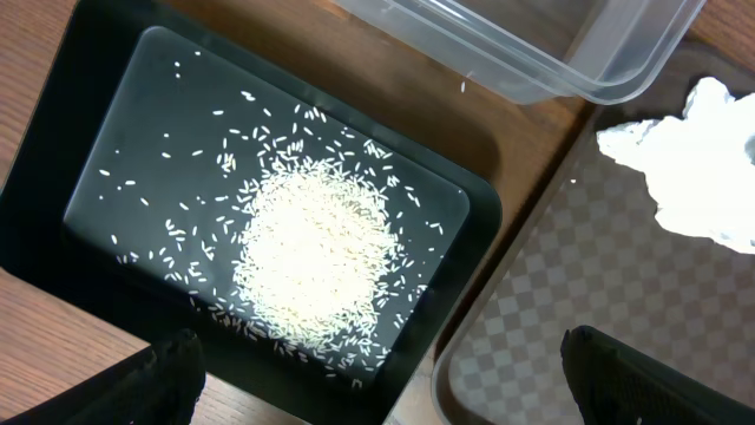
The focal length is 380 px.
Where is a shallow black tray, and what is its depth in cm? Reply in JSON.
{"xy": [109, 24], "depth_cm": 22.8}
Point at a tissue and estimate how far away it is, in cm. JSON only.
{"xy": [690, 152], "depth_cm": 24.5}
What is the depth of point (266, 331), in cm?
27.4
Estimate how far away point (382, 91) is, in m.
0.254
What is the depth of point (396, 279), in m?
0.268
